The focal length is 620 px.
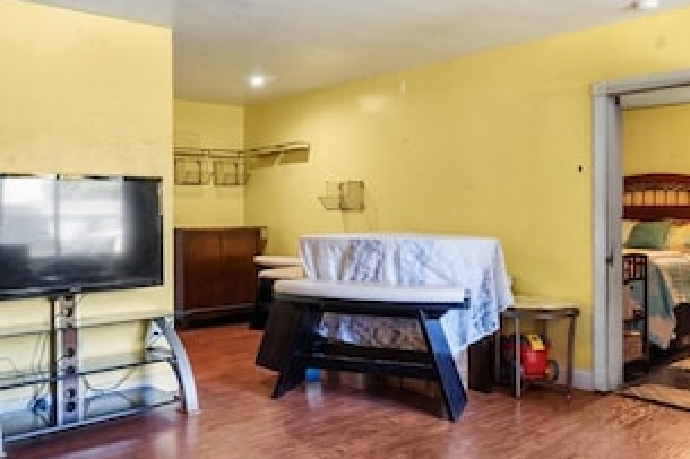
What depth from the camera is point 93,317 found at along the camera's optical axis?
140 inches

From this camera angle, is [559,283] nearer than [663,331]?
Yes

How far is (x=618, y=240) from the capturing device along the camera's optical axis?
4.39m

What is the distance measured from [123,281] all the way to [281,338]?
1252 millimetres

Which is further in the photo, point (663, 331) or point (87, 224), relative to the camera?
point (663, 331)

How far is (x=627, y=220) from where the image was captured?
7.13 meters

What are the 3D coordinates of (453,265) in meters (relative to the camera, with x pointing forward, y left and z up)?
(3.96, -0.66, -0.22)

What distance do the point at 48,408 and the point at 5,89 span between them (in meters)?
1.85

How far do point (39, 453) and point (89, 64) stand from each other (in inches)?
89.9

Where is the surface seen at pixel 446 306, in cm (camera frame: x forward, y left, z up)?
(375, -59, -45)

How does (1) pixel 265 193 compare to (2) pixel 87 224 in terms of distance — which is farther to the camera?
(1) pixel 265 193

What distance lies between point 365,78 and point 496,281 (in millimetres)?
2547

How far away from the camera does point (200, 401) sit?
3.97 metres

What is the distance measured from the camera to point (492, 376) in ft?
14.5

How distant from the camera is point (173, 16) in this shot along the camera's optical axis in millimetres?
3832

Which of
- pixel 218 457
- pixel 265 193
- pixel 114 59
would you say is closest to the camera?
pixel 218 457

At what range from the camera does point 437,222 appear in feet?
17.3

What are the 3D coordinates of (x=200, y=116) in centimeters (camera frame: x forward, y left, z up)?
(704, 169, 131)

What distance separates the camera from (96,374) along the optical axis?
3574mm

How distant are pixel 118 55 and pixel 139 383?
214 centimetres

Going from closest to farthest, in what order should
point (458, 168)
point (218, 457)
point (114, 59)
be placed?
point (218, 457), point (114, 59), point (458, 168)

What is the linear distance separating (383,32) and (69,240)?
2524mm

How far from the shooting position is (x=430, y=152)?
5.33 metres
